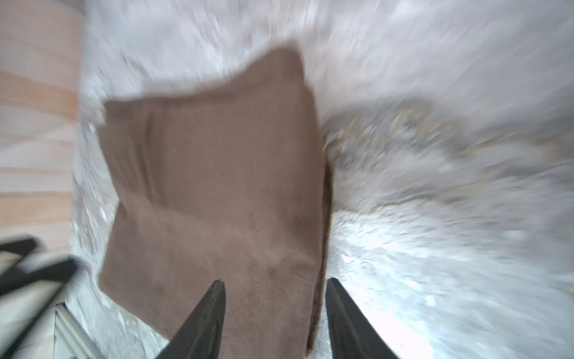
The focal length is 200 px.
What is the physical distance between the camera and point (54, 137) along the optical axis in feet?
1.641

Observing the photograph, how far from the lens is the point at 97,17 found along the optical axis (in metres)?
0.438

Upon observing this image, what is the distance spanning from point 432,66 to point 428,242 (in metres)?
0.110

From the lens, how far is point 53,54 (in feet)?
1.598

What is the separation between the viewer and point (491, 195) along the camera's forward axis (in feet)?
0.388

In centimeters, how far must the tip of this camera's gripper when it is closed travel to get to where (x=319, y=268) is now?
7.6

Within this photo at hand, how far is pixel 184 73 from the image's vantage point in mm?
271

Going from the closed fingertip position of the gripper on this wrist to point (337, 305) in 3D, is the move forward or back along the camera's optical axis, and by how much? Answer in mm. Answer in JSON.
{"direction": "back", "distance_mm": 18}

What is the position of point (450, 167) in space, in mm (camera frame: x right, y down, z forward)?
(113, -5, 128)

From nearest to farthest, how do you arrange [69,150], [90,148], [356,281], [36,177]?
[356,281]
[90,148]
[36,177]
[69,150]

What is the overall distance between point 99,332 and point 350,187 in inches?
20.92

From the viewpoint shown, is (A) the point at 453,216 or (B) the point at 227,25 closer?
(A) the point at 453,216

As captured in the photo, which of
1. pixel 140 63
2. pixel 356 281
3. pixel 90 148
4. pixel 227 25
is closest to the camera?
pixel 356 281

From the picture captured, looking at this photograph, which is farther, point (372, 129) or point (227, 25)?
point (227, 25)

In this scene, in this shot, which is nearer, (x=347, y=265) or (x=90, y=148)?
(x=347, y=265)

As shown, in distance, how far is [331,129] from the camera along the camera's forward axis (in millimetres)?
168

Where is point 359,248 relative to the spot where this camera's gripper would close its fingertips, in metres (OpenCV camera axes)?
(0.067, 0.001, 0.060)

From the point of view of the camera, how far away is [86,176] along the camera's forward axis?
0.443 meters

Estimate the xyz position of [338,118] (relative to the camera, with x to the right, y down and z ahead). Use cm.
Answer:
(5.4, -4.5, 16.5)

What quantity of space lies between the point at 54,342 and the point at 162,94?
0.695 m

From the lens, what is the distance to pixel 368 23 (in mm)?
155

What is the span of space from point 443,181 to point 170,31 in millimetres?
365

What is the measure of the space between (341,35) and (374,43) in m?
0.029

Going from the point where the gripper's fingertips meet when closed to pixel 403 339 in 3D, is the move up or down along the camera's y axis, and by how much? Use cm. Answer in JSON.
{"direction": "down", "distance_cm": 5.5}

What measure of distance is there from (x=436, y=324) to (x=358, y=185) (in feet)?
0.313

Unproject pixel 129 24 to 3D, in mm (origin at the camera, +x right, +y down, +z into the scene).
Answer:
(-258, -254, 360)

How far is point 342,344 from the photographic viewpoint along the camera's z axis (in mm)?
77
